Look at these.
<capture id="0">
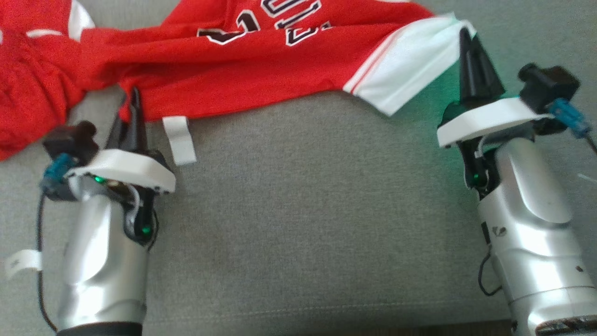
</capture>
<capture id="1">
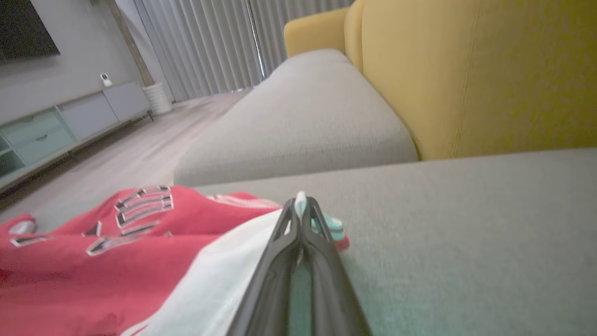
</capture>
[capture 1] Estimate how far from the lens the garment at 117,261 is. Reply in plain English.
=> 174 mm from the camera.
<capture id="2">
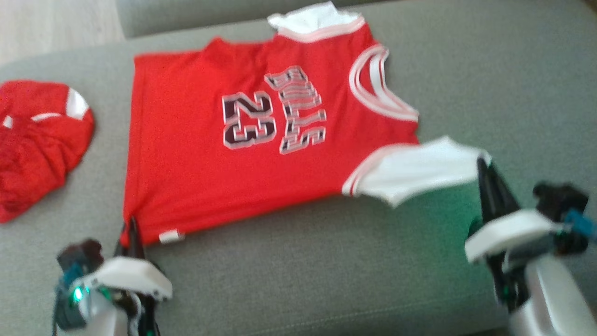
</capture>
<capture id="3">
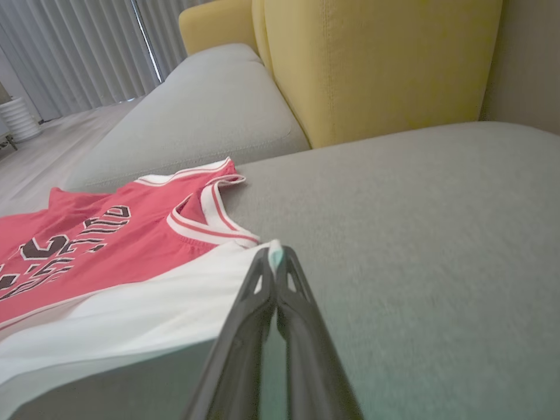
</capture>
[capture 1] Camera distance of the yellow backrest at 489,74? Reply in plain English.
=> 309 mm from the camera.
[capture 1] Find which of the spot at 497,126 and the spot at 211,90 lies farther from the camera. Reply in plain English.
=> The spot at 211,90 lies farther out.
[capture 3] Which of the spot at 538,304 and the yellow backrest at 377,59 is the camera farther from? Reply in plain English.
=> It would be the yellow backrest at 377,59.
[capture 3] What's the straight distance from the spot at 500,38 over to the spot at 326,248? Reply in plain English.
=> Estimated: 517 mm.
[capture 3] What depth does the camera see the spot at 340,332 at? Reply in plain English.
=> Estimated at 176 mm.
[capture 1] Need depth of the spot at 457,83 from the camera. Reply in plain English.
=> Roughly 343 mm from the viewpoint.
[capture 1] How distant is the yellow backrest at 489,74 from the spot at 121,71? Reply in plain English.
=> Best guess: 3674 mm.
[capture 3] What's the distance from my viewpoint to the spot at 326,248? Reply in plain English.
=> The depth is 235 mm.
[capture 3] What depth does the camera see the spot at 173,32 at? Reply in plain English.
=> The spot at 173,32 sits about 3207 mm away.
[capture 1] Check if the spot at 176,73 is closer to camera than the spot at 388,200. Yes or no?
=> no
